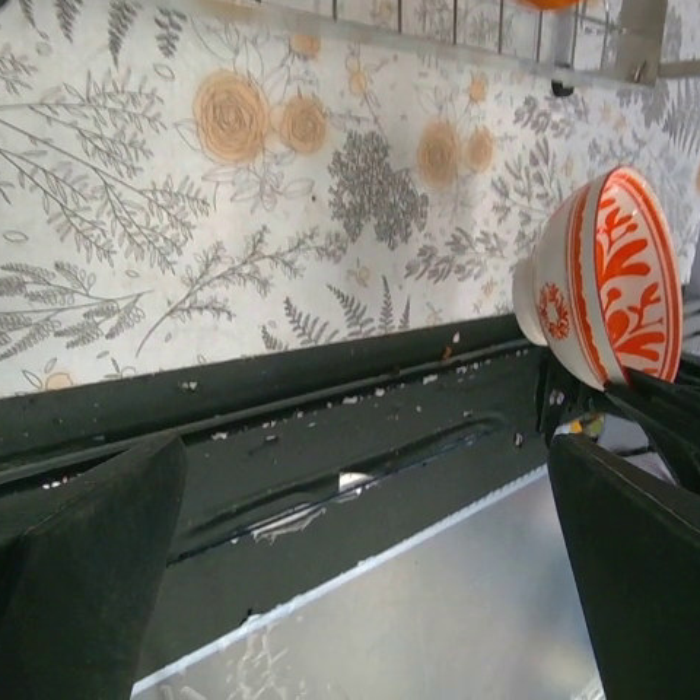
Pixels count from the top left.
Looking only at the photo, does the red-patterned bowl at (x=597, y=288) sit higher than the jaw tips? yes
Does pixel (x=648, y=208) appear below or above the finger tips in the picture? above
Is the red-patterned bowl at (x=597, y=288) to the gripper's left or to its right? right
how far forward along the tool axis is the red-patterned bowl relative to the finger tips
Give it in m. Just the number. 0.110
